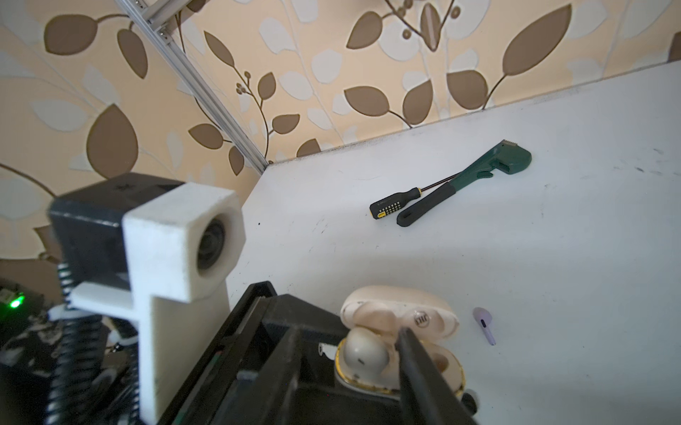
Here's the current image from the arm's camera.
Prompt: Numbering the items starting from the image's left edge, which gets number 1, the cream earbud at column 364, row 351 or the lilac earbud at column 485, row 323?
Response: The cream earbud.

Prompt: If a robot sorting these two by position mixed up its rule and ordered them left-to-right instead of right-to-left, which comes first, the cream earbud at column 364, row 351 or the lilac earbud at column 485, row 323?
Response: The cream earbud.

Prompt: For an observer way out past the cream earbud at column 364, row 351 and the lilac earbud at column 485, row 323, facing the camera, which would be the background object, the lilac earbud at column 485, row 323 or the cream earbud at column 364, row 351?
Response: The cream earbud.

